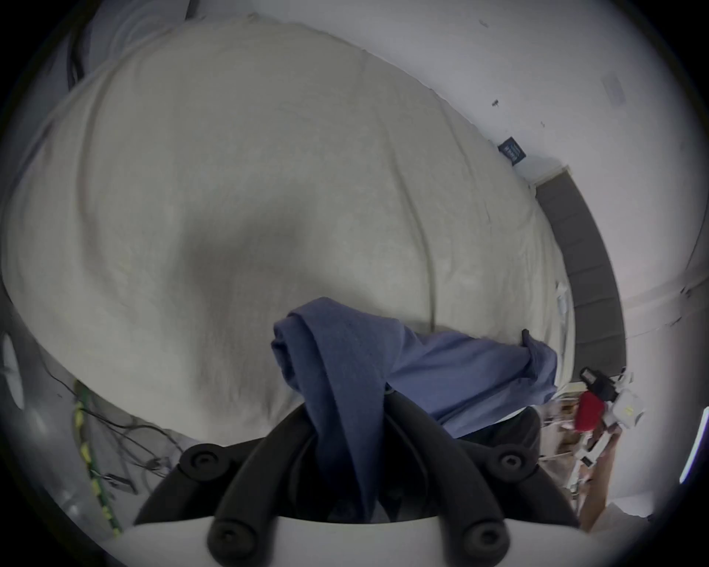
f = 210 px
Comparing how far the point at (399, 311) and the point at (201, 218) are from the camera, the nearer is the point at (201, 218).
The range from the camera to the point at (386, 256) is 9.6 inches.
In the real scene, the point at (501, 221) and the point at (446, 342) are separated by 15.0 inches, point to point.
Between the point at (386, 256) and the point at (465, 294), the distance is 5.7 inches.
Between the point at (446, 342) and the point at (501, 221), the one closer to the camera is the point at (446, 342).
